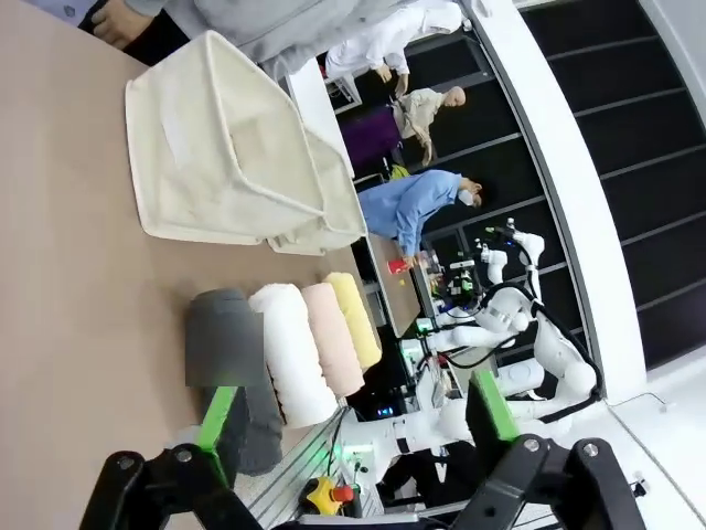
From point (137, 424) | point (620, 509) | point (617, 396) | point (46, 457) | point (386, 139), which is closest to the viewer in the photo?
point (620, 509)

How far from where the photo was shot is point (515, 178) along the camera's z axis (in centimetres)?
431.5

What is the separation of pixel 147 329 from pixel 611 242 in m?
4.624

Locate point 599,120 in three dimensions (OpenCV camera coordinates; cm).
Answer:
(282.7, -171.9, 374.7)

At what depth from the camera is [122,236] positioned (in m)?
0.369

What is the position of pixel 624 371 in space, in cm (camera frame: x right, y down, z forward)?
(309.2, 113.7, 371.1)

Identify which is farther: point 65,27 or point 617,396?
point 617,396

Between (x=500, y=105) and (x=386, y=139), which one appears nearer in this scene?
(x=386, y=139)

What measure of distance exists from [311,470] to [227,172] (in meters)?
0.738

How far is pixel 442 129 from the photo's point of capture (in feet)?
14.737

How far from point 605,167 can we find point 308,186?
173.13 inches

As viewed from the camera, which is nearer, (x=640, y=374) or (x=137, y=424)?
(x=137, y=424)

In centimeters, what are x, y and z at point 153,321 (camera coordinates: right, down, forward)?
(-20.8, 5.3, 38.2)

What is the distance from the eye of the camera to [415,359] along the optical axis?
212.1 cm

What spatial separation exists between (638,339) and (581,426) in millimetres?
1174

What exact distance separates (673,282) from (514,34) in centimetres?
347.3

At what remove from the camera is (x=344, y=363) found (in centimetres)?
72.3

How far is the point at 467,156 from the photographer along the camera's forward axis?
14.631 ft

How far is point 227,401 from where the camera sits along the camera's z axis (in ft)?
0.419

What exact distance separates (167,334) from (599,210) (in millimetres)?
4583

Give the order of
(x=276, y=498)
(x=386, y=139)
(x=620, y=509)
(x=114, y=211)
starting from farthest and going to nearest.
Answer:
(x=386, y=139)
(x=276, y=498)
(x=114, y=211)
(x=620, y=509)

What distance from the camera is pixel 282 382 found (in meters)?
0.542

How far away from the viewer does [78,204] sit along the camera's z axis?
0.319 m
